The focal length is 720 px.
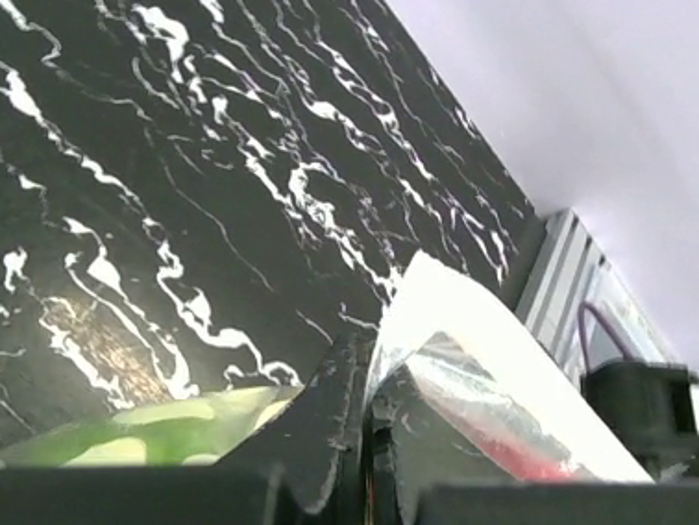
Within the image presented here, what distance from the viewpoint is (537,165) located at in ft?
2.606

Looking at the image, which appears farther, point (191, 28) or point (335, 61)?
point (335, 61)

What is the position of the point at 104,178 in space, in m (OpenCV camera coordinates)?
(-0.144, -0.050, 0.429)

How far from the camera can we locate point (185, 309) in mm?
438

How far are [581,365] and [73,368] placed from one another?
0.517m

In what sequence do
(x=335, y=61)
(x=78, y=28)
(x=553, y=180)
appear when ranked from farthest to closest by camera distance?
(x=553, y=180) > (x=335, y=61) > (x=78, y=28)

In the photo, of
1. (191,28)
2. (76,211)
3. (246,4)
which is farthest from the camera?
(246,4)

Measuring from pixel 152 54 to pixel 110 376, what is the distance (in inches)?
8.62

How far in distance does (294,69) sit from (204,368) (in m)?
0.263

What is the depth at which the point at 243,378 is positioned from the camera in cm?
45.0

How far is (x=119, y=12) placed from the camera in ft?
1.560

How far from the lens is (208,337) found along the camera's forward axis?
44.3 cm

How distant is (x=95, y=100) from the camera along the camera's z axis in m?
0.441

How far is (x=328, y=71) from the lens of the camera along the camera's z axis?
60.4 centimetres

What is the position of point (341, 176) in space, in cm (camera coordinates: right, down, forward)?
(-0.6, -6.8, 57.3)

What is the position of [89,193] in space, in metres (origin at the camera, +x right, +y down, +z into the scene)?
(-0.149, -0.040, 0.420)

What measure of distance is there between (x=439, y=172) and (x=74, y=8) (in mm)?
339

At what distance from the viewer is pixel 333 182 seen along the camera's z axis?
563mm

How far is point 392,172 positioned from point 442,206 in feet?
0.210

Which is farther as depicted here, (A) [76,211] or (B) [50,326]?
(A) [76,211]

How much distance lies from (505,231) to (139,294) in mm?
404

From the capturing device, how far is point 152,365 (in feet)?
1.349

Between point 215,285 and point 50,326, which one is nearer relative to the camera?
point 50,326
